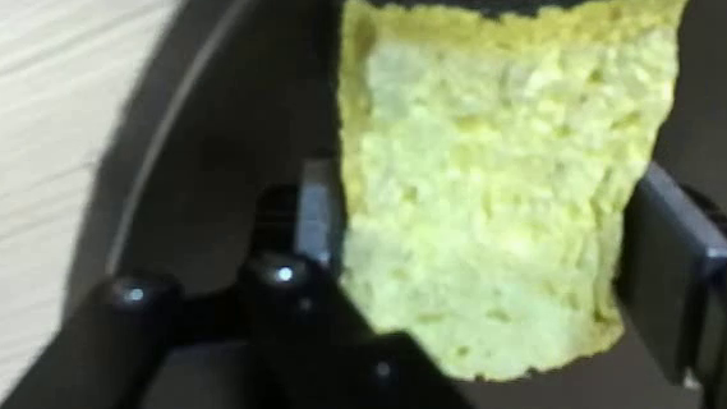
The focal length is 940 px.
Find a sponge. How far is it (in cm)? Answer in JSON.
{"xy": [504, 108], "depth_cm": 13.8}
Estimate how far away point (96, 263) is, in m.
0.126
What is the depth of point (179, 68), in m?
0.109
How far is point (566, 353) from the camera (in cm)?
15.2
